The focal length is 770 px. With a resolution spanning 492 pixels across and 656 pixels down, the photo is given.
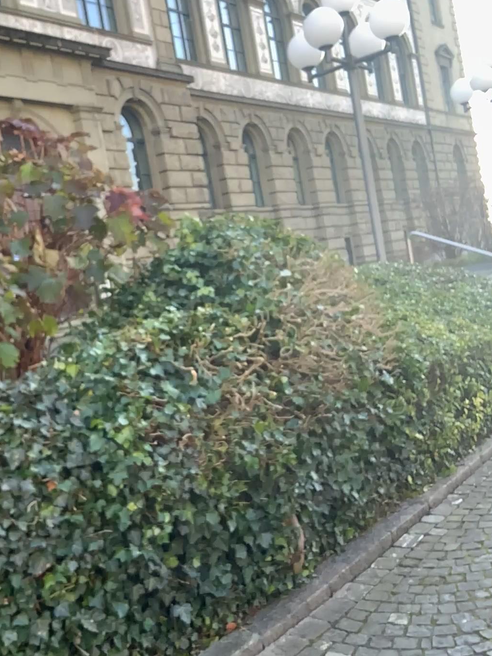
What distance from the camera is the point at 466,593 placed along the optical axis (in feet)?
11.9

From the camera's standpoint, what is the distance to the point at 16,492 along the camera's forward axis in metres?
2.72

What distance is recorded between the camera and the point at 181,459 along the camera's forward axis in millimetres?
3320

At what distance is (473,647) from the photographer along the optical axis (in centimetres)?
313

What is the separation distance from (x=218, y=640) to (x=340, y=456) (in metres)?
1.31

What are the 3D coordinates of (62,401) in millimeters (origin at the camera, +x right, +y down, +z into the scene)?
(-738, 299, 3094)

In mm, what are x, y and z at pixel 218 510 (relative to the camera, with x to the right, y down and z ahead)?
(-127, 815, 3480)

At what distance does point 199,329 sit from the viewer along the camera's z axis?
12.2 ft

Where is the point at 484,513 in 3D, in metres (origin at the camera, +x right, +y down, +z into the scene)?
(1.39, 1.08, 4.59)

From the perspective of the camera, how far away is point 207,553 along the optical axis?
344 centimetres

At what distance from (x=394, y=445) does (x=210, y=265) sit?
164cm

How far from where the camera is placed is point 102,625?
2871mm

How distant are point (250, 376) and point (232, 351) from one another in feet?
0.69

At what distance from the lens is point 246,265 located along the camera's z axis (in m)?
4.43

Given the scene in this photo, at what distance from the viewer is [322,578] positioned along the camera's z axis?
393 centimetres
